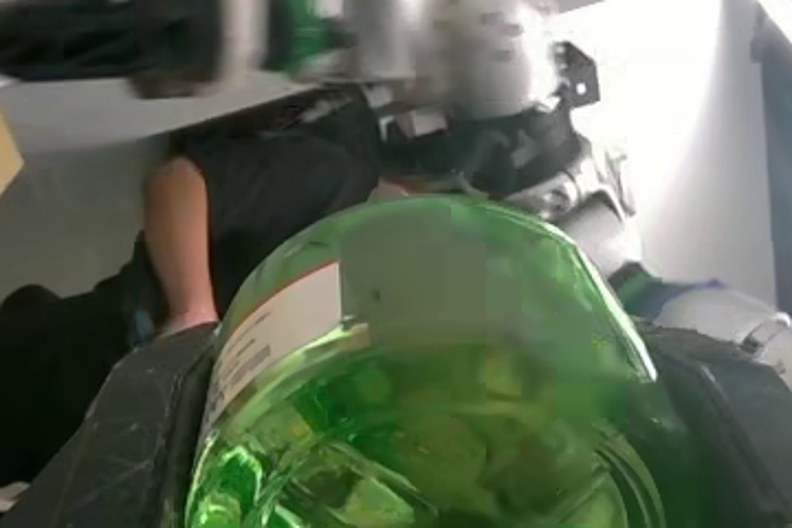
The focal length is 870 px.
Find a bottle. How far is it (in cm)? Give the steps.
Position in the image: (430, 518)
Opposite edges: (199, 457), (689, 457)
Apparent size = 689 - 199 = 490 px
True size: about 4.0 cm
Depth = focal length * true size / apparent size = 870 * 4.0 / 490 = 7.1 cm
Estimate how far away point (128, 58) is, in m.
0.298
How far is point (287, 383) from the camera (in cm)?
6.8
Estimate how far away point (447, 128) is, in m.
0.356
